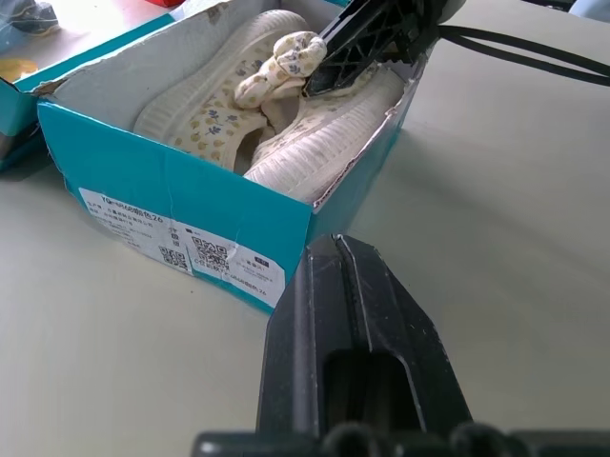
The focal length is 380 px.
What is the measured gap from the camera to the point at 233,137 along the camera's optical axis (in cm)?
20.8

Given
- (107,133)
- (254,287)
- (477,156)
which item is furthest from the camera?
(477,156)

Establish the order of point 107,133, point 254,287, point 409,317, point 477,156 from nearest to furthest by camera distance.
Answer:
point 409,317 → point 107,133 → point 254,287 → point 477,156

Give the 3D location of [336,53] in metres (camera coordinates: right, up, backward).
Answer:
(0.017, 0.096, -0.203)

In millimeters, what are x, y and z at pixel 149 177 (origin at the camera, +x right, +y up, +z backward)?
(-64, 21, -153)

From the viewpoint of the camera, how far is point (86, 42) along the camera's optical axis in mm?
372

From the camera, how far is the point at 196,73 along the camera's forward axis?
0.747 ft

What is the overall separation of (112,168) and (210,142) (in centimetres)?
5.7

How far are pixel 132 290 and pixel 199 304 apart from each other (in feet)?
0.122

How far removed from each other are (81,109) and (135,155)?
0.158 feet

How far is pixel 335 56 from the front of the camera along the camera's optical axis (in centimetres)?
20.4

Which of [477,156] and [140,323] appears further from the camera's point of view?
[477,156]

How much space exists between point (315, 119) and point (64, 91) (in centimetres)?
11.4

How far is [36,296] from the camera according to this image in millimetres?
192

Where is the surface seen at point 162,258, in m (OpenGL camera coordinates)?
(-0.076, -0.015, -0.200)

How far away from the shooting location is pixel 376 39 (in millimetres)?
206

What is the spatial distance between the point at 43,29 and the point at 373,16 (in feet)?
1.179

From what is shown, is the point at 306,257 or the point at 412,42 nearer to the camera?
the point at 306,257

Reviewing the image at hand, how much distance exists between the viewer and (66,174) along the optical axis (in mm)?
177

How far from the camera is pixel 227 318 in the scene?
0.193 metres

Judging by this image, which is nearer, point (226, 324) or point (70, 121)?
point (70, 121)

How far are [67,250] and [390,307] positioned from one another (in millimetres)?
208

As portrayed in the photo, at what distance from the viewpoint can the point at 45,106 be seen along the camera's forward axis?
0.486ft
